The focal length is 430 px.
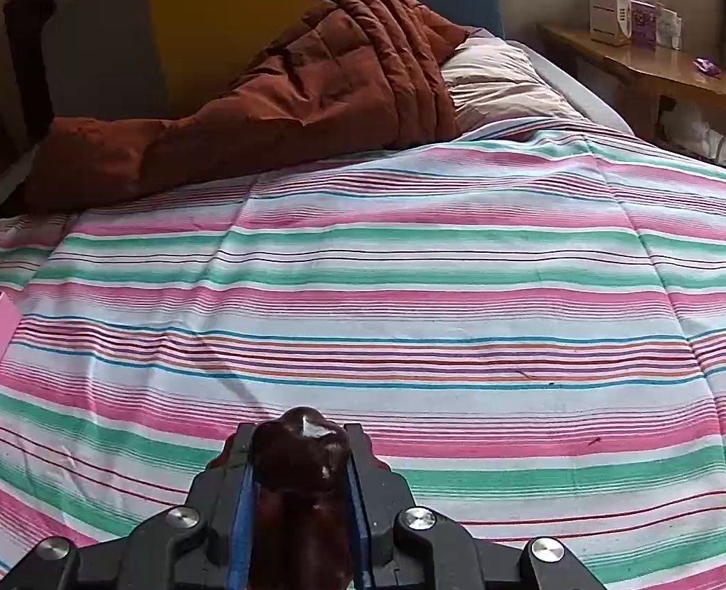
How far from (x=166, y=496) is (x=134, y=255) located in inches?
8.84

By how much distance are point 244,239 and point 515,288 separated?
0.200 metres

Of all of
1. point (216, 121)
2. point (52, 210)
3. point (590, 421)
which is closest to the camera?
point (590, 421)

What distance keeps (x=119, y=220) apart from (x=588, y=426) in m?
0.422

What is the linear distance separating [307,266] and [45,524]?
0.232 m

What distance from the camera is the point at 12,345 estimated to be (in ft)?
0.830

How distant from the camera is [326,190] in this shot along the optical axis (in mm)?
350

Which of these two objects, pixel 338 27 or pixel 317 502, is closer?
pixel 317 502

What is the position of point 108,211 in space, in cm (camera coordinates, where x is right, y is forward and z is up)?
(-26.3, 38.7, 9.2)

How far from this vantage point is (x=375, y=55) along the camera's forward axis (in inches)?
16.41

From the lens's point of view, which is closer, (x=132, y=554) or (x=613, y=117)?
(x=132, y=554)

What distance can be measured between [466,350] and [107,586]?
20.4 centimetres

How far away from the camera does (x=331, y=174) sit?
1.214 ft

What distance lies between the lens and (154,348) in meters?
0.246

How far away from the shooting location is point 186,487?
177mm

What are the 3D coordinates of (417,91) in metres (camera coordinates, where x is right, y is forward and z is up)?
(0.062, 0.412, 0.211)

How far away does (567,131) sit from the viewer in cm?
40.2

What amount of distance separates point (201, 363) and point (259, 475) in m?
0.156

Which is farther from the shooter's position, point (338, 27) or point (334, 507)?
point (338, 27)

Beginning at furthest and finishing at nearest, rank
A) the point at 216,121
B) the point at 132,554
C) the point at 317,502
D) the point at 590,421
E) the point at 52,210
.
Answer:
the point at 52,210
the point at 216,121
the point at 590,421
the point at 317,502
the point at 132,554

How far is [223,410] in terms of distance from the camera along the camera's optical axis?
21.1 centimetres

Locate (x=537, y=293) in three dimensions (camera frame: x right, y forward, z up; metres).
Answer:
(0.110, 0.253, 0.002)

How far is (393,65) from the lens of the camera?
41.0 centimetres
